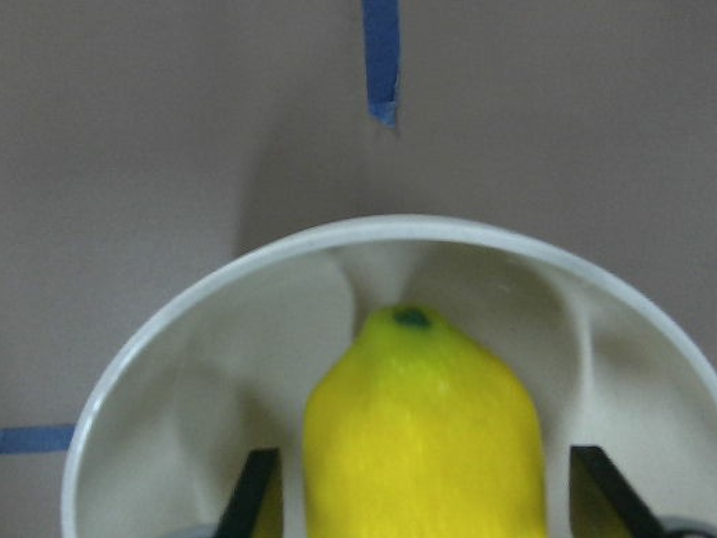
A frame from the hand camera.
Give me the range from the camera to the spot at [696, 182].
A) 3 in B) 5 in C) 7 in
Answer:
C)
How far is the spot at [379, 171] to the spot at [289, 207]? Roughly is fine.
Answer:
1 in.
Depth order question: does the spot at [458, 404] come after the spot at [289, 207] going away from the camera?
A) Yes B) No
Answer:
B)
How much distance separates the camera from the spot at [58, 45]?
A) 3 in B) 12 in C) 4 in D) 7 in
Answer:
D)
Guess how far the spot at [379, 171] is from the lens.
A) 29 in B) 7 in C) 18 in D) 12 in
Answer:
B)
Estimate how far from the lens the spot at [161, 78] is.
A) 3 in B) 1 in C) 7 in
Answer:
C)
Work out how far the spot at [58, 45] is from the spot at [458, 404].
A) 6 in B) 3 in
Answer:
A)
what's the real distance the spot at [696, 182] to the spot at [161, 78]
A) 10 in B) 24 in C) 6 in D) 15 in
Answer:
C)
